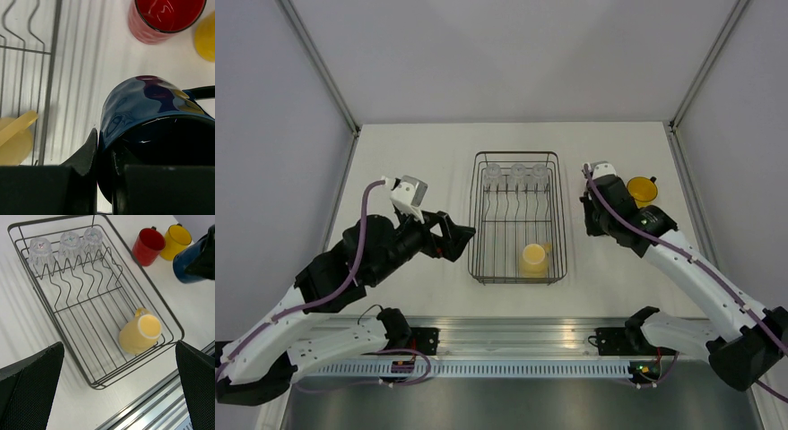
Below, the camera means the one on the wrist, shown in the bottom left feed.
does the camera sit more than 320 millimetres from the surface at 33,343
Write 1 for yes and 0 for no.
1
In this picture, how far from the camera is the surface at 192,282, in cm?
43.9 centimetres.
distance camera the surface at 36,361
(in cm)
10.6 centimetres.
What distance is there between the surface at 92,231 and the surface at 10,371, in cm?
48.1 centimetres.
